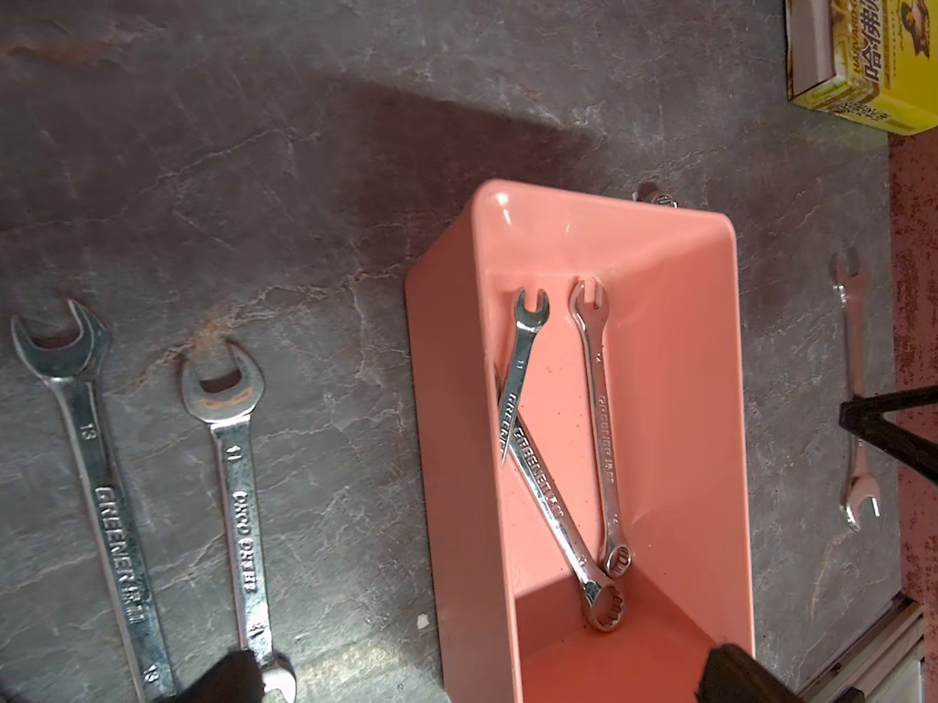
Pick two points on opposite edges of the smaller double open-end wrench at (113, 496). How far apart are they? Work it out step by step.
Actual size: about 12.4 cm
Opposite edges: (63, 345), (174, 677)
Size in the image = sqrt((174 - 63)^2 + (677 - 345)^2) = 350 px
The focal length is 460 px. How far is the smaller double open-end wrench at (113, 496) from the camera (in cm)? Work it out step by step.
Depth = focal length * actual size / size in the image = 460 * 12.4 / 350 = 16.3 cm
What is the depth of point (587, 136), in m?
0.296
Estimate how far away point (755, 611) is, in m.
0.412
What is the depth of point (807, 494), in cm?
45.9
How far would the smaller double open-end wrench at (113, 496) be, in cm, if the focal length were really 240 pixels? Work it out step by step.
Depth = focal length * actual size / size in the image = 240 * 12.4 / 350 = 8.5 cm
